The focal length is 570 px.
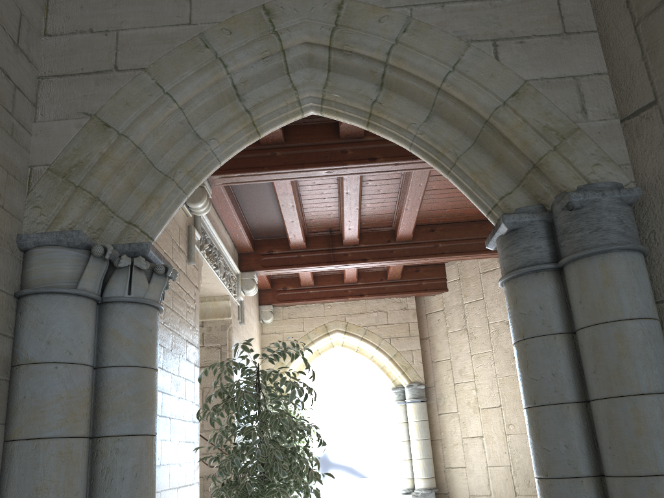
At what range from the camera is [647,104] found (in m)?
2.03

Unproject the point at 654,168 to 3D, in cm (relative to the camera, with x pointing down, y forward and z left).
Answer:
(-37, 199, -112)

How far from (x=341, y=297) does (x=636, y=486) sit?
6.11 m

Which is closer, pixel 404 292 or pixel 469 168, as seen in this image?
pixel 469 168

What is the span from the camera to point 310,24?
221cm

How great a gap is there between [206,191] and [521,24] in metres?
2.63

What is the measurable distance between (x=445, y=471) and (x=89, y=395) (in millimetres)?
6235

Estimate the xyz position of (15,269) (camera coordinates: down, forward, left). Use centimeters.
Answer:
(-2, 193, 106)

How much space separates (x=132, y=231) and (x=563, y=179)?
1.56 m

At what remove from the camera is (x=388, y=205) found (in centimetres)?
587

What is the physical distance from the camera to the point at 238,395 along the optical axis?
3013 millimetres

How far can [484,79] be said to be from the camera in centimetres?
212

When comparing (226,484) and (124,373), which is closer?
(124,373)

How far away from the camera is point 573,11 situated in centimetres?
219

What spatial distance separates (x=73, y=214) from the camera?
6.58 feet

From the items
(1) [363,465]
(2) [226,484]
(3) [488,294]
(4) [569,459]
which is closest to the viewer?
(4) [569,459]

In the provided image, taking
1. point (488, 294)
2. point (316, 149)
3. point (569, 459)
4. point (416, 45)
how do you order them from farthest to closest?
point (488, 294)
point (316, 149)
point (416, 45)
point (569, 459)

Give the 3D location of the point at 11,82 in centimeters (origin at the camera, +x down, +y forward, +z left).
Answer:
(-67, 199, 111)

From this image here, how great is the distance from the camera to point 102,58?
86.3 inches

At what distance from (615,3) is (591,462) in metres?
1.68

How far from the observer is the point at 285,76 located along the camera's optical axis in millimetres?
2321

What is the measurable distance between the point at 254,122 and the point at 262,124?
1.3 inches

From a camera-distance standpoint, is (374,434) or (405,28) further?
(374,434)
